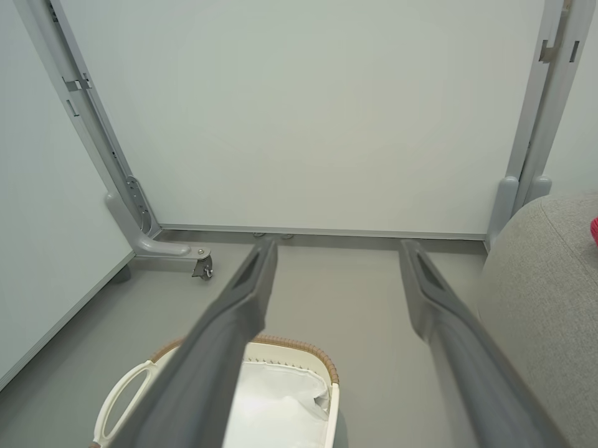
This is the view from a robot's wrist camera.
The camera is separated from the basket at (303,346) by 461 mm.
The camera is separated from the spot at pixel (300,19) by 574 mm.
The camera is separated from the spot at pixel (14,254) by 595 mm.
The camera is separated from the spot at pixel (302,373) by 481 mm.
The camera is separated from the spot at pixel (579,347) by 250 mm.
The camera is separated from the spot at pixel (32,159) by 619 mm.
